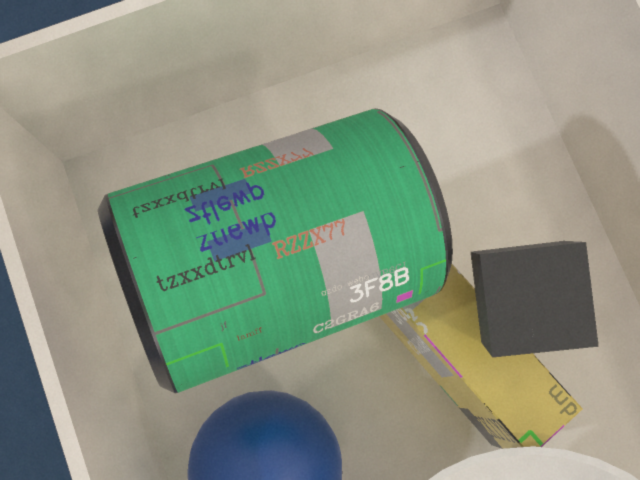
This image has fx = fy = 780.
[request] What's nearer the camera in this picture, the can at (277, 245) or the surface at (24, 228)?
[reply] The can at (277, 245).
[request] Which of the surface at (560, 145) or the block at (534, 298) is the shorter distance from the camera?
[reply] The block at (534, 298).
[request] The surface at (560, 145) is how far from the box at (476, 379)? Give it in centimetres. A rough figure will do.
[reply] About 16 centimetres.
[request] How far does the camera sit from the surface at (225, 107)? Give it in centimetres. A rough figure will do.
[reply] About 41 centimetres.
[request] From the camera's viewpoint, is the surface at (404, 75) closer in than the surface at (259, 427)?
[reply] Nope.
